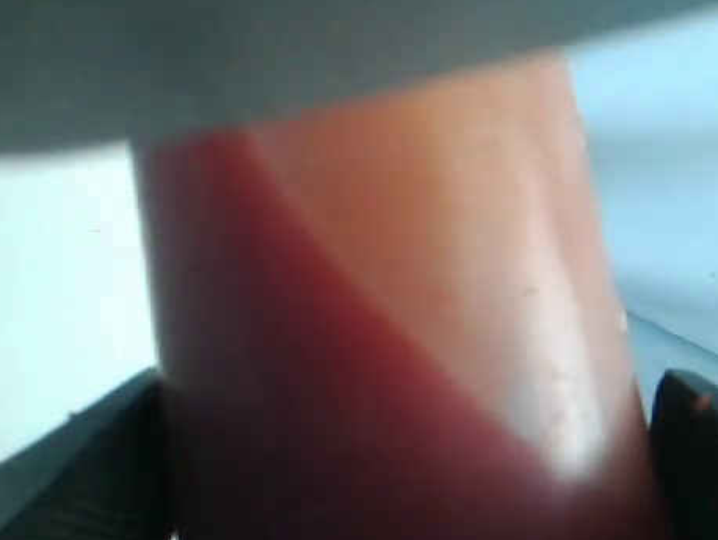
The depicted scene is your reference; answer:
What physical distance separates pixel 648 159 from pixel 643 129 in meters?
0.04

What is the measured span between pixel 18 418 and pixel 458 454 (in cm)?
22.6

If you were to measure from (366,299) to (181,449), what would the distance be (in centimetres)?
3.0

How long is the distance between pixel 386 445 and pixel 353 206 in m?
0.03

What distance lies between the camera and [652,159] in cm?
96.4

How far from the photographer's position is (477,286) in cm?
8.9

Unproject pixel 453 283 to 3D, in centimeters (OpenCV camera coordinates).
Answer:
(1.1, 0.2, 8.8)

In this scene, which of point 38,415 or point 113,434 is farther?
point 38,415

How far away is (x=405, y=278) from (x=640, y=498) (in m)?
0.04

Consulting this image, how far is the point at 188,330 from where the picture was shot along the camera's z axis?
0.10 meters

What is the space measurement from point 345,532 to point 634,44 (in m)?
0.99

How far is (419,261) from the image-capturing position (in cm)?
8.8

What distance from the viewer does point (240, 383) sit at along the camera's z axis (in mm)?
91

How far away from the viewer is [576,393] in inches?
3.56

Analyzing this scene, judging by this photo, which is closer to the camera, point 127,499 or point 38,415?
point 127,499

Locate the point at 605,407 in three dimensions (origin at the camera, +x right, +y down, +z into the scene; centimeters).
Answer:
(3.0, 1.7, 9.3)

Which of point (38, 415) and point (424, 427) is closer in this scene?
point (424, 427)

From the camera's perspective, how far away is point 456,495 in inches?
3.30

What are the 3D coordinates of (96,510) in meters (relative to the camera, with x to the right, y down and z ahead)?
(-0.025, 0.023, 0.076)

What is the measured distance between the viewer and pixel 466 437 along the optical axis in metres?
0.09

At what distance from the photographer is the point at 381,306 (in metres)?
0.09
